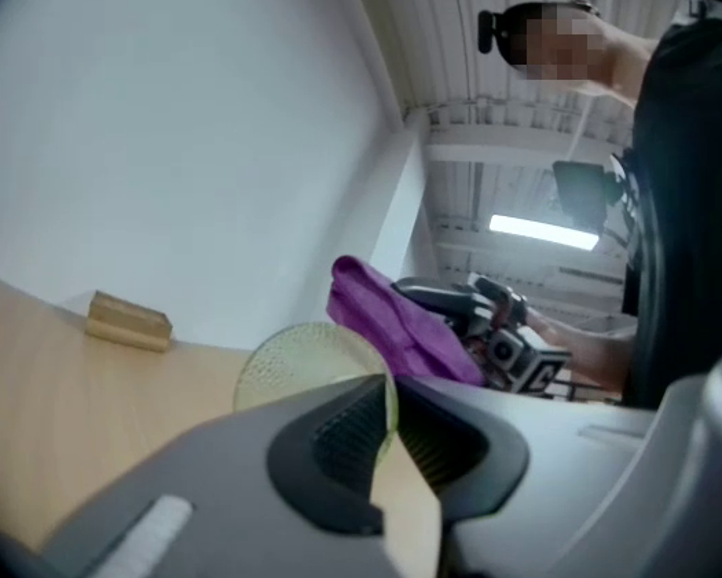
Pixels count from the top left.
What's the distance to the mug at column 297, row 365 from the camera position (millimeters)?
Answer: 125 millimeters
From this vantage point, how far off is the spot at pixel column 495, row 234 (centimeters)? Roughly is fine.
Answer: 260 centimeters
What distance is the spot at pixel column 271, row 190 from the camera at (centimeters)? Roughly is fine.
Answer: 73 centimeters
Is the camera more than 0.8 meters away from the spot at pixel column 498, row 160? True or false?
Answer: True
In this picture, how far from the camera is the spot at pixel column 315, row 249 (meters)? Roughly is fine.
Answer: 1.02 meters
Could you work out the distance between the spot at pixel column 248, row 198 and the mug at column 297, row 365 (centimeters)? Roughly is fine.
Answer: 74 centimeters
